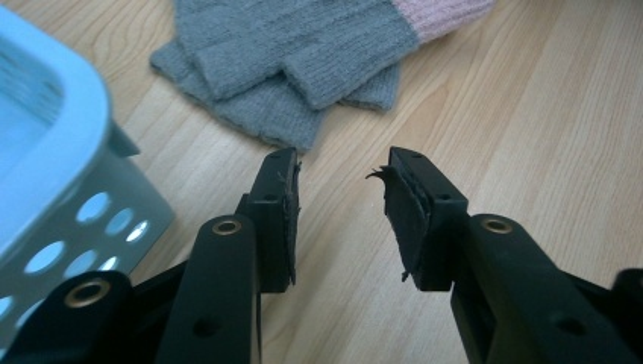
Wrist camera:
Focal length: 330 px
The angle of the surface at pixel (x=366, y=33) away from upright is 79°.
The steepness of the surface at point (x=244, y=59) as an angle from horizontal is 5°.
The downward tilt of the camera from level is 68°.
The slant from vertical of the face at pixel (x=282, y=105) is 83°.
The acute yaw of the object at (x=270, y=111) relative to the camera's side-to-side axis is 26°.
